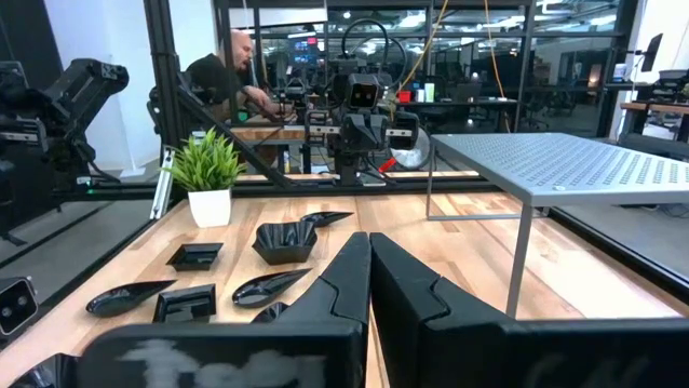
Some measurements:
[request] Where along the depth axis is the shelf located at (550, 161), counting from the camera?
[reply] 41 cm.
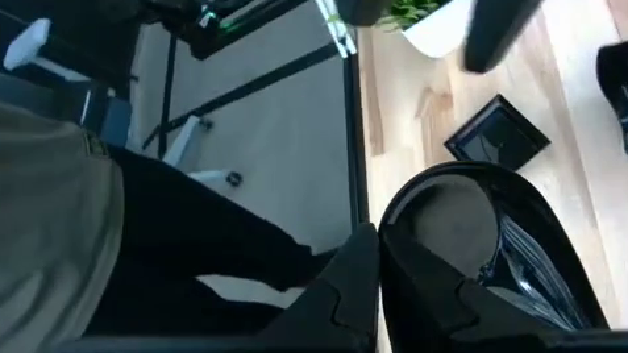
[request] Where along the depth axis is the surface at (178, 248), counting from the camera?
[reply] 83 cm.
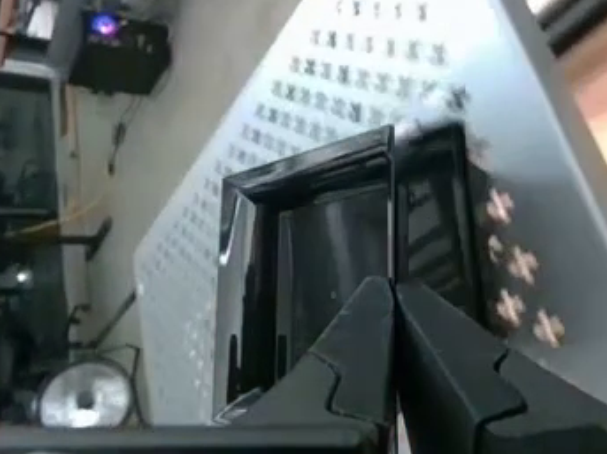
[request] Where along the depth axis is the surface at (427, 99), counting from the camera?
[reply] 16 cm.
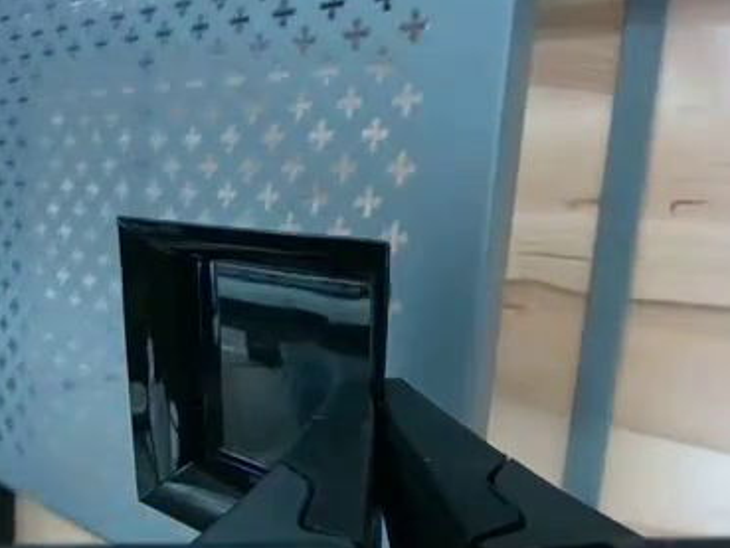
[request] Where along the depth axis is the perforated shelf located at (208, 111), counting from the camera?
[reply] 19 cm.
